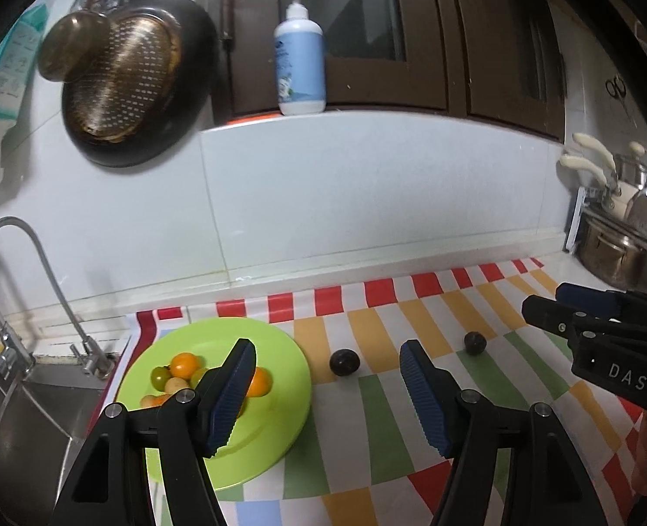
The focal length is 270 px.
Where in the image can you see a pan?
(125, 88)

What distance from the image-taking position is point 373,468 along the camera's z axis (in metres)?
0.163

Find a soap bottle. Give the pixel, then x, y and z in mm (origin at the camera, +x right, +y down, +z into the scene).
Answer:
(299,53), at (-29, -243, 240)

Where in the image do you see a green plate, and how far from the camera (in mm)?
(282, 419), 198 mm

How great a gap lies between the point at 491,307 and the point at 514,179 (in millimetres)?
231

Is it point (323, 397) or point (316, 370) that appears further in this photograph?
point (316, 370)

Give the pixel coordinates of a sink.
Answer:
(30,415)

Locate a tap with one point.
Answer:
(54, 284)

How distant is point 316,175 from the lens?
310 millimetres

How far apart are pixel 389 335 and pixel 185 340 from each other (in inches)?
9.79

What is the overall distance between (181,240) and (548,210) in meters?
0.665

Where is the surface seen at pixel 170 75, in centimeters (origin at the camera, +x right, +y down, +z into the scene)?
(-15.3, -18.9, 18.6)

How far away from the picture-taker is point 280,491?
0.148m

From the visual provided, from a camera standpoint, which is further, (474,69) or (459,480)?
(474,69)

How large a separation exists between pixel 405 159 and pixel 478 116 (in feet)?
0.706

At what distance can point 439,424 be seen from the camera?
0.211 ft

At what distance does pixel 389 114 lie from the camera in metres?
0.289

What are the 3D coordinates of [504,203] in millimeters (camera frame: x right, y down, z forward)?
(312, -106, 378)

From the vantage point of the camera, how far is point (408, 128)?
300 mm

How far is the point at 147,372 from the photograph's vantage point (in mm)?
240

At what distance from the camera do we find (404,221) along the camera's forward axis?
361mm

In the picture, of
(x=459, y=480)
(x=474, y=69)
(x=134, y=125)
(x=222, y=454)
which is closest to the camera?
(x=459, y=480)
